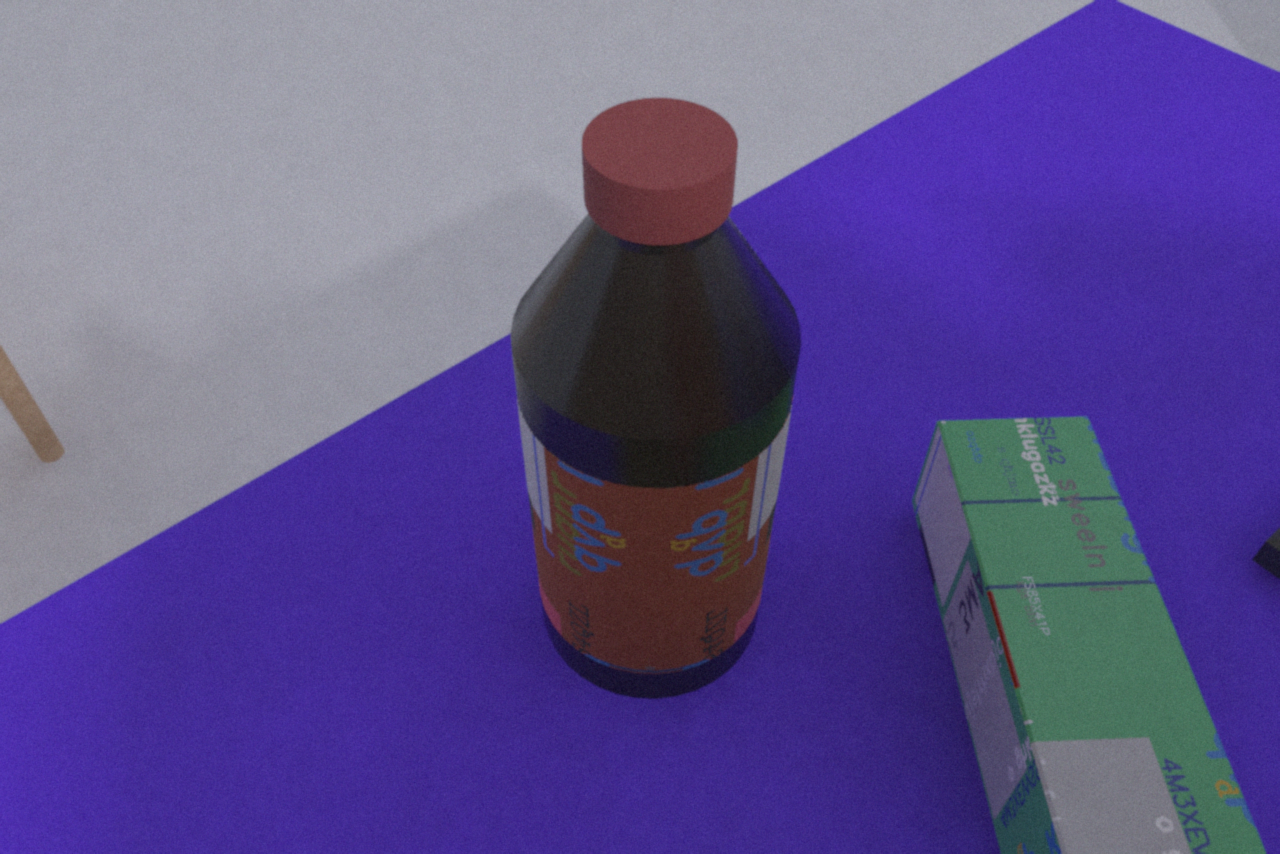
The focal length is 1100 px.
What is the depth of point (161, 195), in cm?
161.1
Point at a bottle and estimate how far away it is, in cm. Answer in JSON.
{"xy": [654, 408], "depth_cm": 22.6}
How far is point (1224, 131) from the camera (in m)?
0.497
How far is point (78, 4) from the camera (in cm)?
196.8
